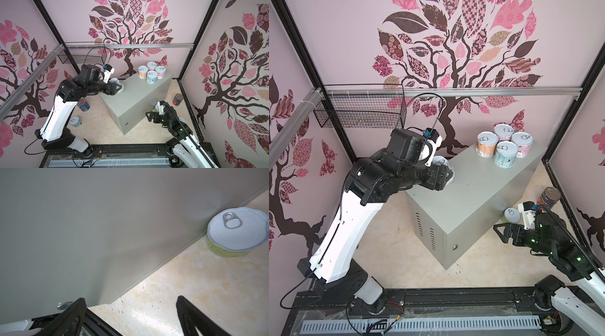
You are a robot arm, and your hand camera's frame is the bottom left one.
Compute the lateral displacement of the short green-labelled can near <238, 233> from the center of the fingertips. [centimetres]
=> 18.3 cm right.
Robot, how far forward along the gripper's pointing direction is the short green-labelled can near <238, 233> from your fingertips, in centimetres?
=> Approximately 8.7 cm.
